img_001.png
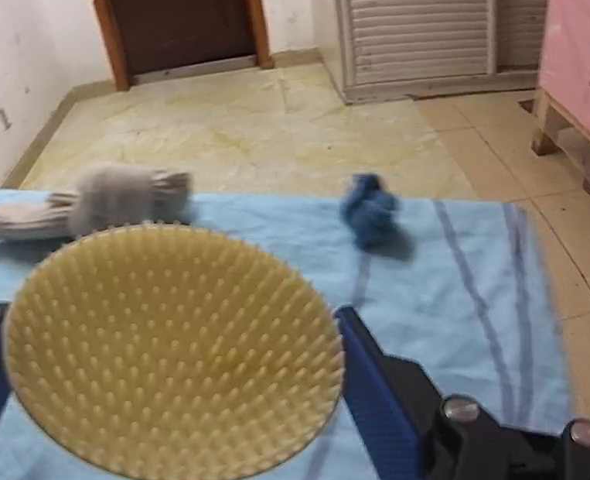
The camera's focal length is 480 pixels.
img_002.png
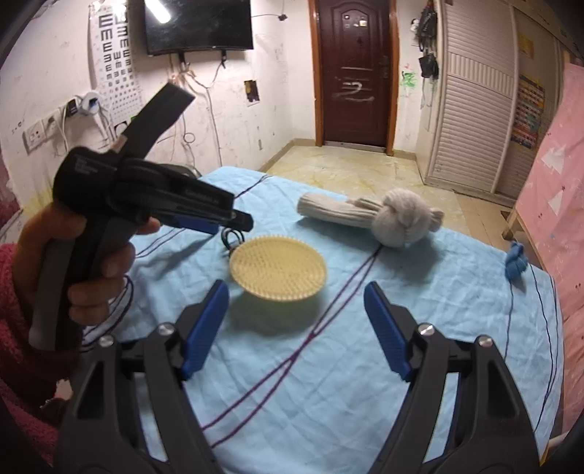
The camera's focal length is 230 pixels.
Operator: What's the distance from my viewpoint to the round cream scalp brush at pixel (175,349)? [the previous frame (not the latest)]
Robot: 10 centimetres
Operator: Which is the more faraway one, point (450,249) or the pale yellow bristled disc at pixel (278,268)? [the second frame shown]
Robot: point (450,249)
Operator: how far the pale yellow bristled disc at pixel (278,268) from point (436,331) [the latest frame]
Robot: 13 centimetres
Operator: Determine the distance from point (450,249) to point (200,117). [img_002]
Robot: 134 centimetres
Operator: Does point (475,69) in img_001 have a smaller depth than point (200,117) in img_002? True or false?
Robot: false
